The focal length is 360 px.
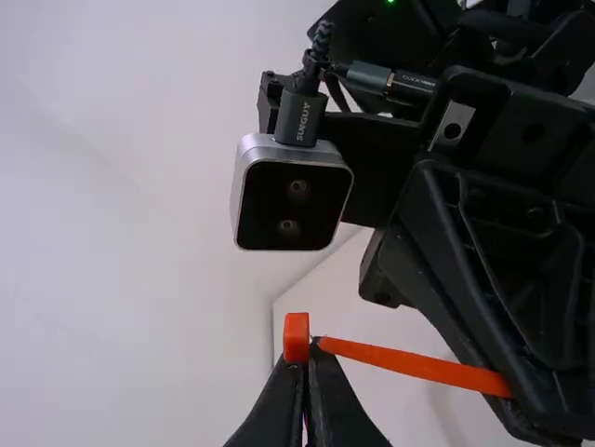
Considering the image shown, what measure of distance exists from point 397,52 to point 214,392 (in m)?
0.592

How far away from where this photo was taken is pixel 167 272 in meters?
0.740

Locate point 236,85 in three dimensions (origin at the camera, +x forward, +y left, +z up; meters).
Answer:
(0.805, 0.153, 0.315)

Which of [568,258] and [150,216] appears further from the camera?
[150,216]

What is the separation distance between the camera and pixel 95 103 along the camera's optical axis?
798 mm

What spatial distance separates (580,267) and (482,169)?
44 mm

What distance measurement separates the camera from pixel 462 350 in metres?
0.099

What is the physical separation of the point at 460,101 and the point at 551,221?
0.051m

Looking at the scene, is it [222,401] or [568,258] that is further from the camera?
[222,401]

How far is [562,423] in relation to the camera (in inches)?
2.93

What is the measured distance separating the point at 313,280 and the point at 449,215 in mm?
850

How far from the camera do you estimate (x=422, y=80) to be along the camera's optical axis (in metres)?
0.164

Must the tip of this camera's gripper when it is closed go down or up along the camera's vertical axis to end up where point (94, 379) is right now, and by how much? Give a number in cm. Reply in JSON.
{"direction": "down", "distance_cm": 15.9}

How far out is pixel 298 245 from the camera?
15.0 cm

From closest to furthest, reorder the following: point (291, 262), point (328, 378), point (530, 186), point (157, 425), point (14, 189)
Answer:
point (328, 378), point (530, 186), point (157, 425), point (14, 189), point (291, 262)

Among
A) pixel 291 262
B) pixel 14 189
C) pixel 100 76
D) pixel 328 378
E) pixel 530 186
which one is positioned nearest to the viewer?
pixel 328 378

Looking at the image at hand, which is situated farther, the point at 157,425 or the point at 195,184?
the point at 195,184

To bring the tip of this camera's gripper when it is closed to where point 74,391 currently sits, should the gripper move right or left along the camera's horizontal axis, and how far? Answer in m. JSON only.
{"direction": "left", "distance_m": 0.275}

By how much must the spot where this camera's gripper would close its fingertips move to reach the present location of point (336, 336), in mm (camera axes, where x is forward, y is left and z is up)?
(617, -59, -180)

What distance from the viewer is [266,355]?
814mm

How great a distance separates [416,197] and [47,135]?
86.7 centimetres

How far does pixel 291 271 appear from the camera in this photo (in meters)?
1.001

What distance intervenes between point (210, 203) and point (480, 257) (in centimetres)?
85.4

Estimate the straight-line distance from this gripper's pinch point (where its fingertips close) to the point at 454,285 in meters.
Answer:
0.046

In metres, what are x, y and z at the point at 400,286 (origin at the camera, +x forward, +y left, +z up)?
(0.133, -0.035, -0.022)

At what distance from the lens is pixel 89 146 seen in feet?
2.731

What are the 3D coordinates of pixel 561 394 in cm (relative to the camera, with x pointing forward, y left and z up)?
(7.9, -5.6, -3.7)
